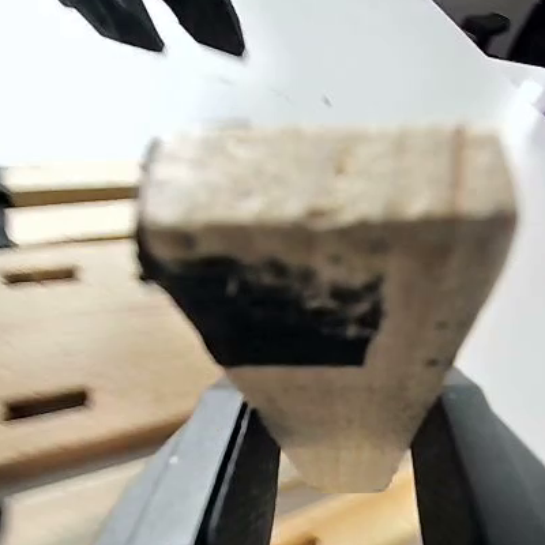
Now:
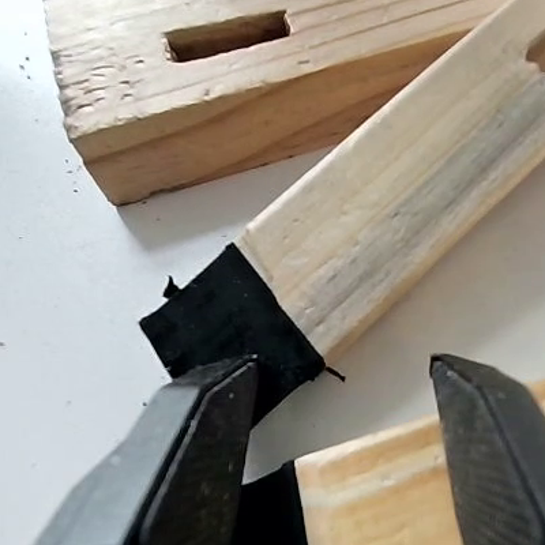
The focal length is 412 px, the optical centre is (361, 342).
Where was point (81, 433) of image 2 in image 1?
out of view
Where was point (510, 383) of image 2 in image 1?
on the gripper
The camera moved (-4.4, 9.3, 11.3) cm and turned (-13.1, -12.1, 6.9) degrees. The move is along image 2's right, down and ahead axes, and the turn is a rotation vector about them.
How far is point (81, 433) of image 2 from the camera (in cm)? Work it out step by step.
In image 1: out of view, so can't triangulate
Estimated depth: about 10.2 cm
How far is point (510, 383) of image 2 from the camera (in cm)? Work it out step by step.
In image 1: it moves with the camera, so can't triangulate
Estimated depth: about 7.5 cm
